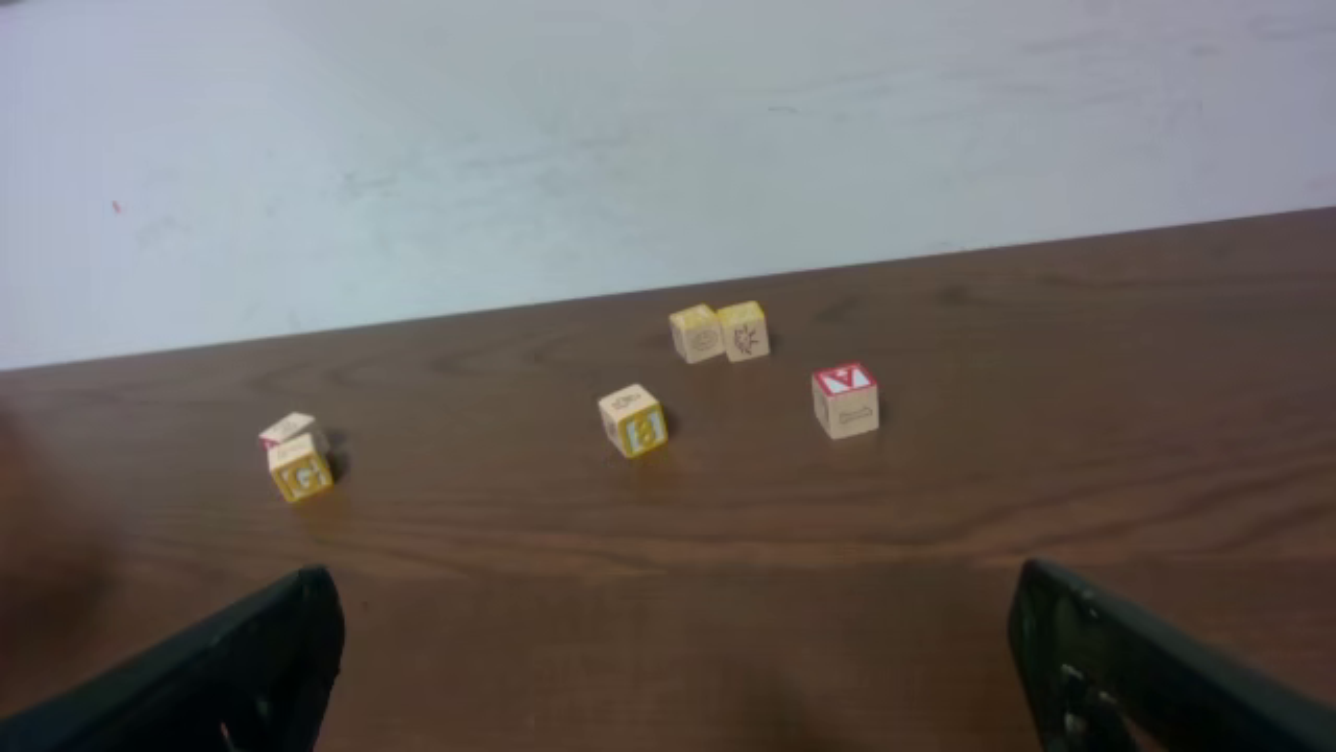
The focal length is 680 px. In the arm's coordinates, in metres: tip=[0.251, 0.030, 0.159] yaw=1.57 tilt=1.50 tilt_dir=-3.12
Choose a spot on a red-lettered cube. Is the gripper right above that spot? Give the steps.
Red-lettered cube: at (846, 397)
Where the gripper would land: below the image
Gap right in the image: about 0.071 m
Gap up in the image: about 0.256 m
Image right, in the arm's axes = (cos(yaw), sin(yaw)) = (cos(1.57), sin(1.57)) = (0.001, 1.000)
Image up, in the arm's axes = (-sin(yaw), cos(yaw)) = (-1.000, 0.001)
Move = gap right * image right + gap up * image up = 0.071 * (0.001, 1.000) + 0.256 * (-1.000, 0.001) = (-0.256, 0.071) m
New position = tip + move = (0.251, 0.030) + (-0.256, 0.071) = (-0.005, 0.101) m
Length of the move = sqrt((-0.256)^2 + 0.071^2) = 0.266 m
Lined up (within 0.02 m)? 0.266 >= 0.02, so no
